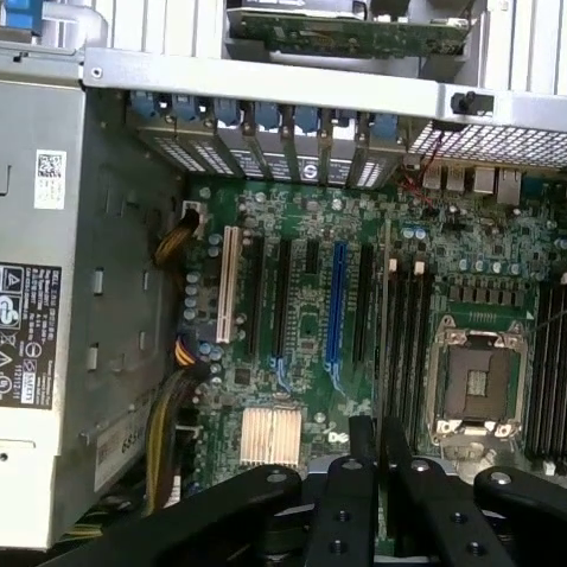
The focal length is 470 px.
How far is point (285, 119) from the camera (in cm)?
24.3
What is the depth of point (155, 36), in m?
0.367
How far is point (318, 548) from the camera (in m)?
0.075
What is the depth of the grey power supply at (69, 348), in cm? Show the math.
Real span ≈ 20.8 cm
Opposite edges: (69, 88), (69, 527)
Apparent span = 527 − 88 = 439 px
Depth = focal length × real span ÷ apparent span = 470 × 20.8 ÷ 439 = 22.3 cm
